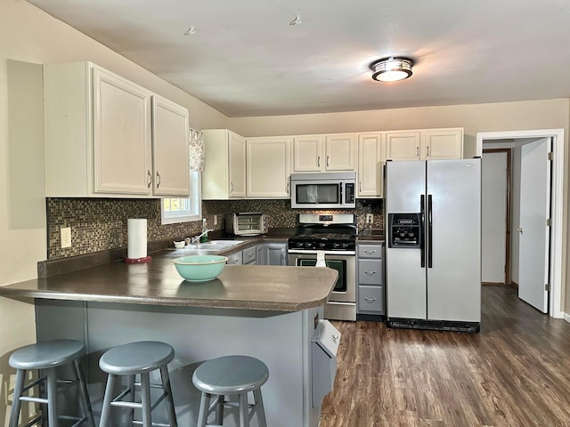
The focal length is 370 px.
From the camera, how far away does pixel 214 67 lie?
3025mm

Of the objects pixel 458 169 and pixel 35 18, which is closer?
pixel 35 18

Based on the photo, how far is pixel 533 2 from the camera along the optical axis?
2018mm

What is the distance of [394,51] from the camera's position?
2.70 m

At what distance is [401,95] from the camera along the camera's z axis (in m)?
3.92

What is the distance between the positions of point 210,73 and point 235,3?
47.6 inches

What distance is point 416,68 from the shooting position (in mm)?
3080

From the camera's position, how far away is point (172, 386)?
2010 millimetres

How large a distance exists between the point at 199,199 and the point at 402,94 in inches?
95.5

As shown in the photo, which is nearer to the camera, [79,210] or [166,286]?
[166,286]

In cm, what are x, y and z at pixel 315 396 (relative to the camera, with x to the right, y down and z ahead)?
(15, 92, 187)

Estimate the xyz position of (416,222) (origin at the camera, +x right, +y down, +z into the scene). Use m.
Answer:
(1.34, 0.10, 3.81)

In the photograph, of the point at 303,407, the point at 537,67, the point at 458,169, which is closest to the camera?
the point at 303,407

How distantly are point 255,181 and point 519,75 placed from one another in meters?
2.90

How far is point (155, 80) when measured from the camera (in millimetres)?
3232

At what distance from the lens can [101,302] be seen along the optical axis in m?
2.03

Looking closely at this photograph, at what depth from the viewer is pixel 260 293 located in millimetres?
1757

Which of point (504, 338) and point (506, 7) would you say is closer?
point (506, 7)

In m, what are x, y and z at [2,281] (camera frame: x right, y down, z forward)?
(-1.43, 0.34, 1.89)

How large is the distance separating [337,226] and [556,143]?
2597mm

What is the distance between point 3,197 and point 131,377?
1.13 meters

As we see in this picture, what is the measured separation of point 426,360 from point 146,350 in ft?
7.65

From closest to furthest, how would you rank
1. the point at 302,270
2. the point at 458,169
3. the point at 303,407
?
the point at 303,407 < the point at 302,270 < the point at 458,169
